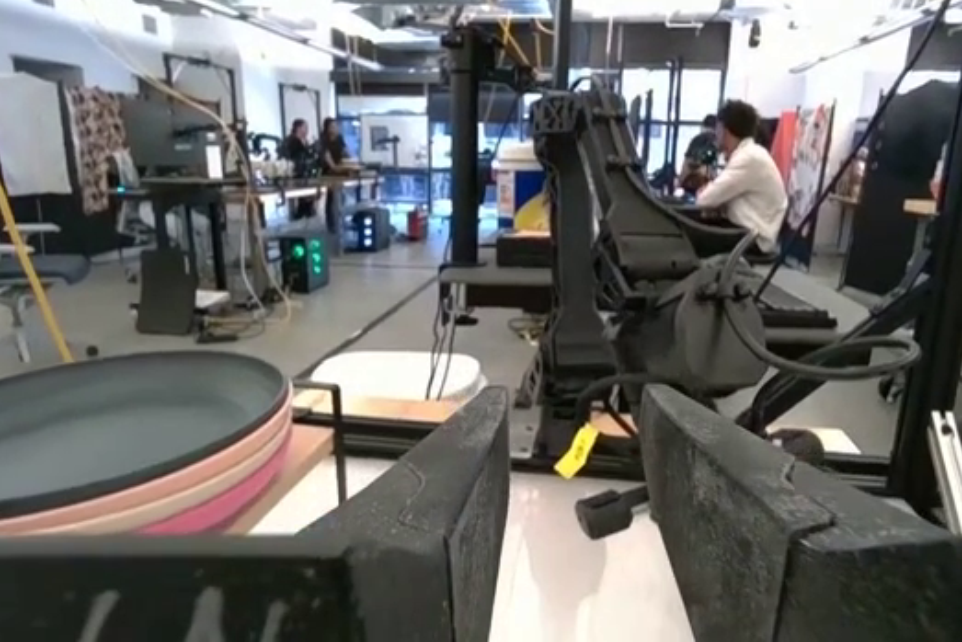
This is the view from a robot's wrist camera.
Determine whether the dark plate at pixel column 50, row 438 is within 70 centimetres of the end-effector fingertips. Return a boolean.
true
